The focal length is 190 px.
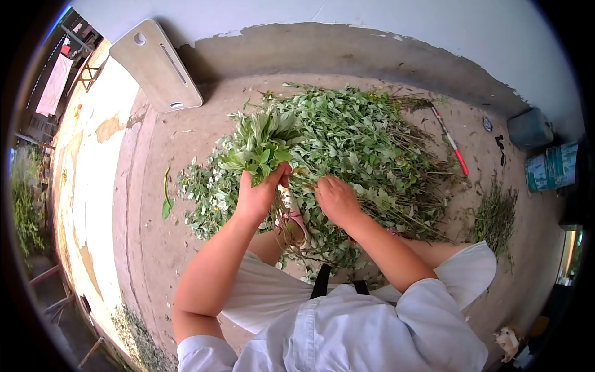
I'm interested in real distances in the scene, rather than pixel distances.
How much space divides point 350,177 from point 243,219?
471mm

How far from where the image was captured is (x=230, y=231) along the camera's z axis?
25.0 centimetres

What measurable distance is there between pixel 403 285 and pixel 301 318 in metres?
0.214

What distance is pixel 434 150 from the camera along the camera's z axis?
0.719 metres

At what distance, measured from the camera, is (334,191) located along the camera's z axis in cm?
35.7

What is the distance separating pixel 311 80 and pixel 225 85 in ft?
1.488

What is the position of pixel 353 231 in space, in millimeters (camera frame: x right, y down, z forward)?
(100, 96, 350)

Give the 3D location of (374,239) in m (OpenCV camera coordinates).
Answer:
(0.137, 0.109, 0.326)

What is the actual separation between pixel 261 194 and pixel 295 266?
56.0cm

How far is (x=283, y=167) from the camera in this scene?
292 millimetres

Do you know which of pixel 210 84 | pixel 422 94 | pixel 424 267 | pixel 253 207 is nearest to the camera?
pixel 253 207

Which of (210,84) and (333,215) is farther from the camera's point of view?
(210,84)

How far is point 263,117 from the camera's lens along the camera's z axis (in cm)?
24.2

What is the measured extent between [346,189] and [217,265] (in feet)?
0.881

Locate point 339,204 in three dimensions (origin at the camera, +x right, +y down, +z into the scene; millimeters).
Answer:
(73, 43, 354)

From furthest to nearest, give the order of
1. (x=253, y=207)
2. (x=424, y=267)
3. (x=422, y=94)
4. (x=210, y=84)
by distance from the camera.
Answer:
1. (x=210, y=84)
2. (x=422, y=94)
3. (x=424, y=267)
4. (x=253, y=207)

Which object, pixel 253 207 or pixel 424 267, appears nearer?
pixel 253 207

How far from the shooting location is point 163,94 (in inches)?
29.31

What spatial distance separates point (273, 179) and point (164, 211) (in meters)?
0.862

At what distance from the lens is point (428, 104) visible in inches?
29.20

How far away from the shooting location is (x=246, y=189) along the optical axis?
26.4 cm

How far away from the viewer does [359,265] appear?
2.278ft

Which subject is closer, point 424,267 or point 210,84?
point 424,267
